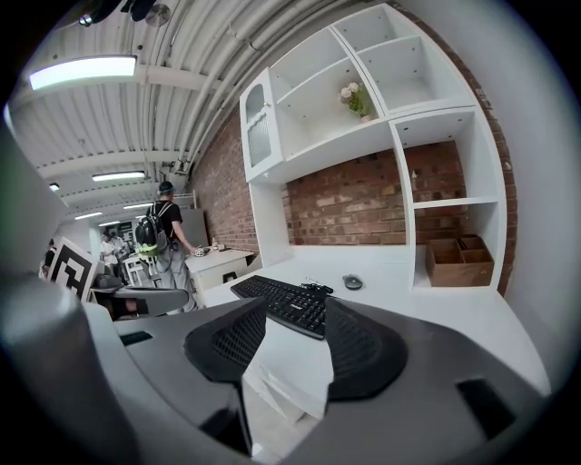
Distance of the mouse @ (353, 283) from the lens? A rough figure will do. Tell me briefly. That's 416 mm.
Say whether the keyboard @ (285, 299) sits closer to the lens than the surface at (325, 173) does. Yep
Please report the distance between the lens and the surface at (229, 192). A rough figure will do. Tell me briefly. I'd say 1610 mm.
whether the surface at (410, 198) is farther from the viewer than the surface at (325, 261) Nope
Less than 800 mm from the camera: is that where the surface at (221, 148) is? Nope
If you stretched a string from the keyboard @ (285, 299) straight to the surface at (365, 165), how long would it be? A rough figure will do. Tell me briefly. Approximately 706 mm.
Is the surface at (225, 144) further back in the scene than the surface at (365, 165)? Yep
